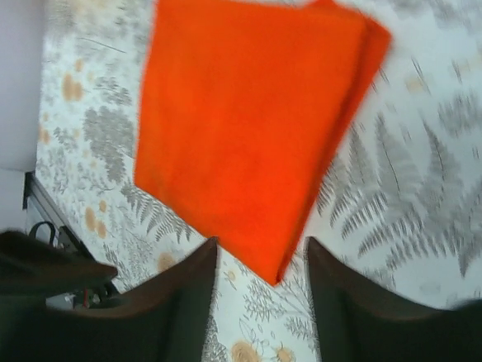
How much further along its pointing direction must the tool tip go to reach the level of the orange cloth located at <256, 88> (inches)? Tell me briefly. Around 5.8 inches forward.
State the lateral offset of the orange cloth located at <256, 88> with respect to the gripper tips. Report lengths in inches. Tell me briefly. Around 0.2 inches left.
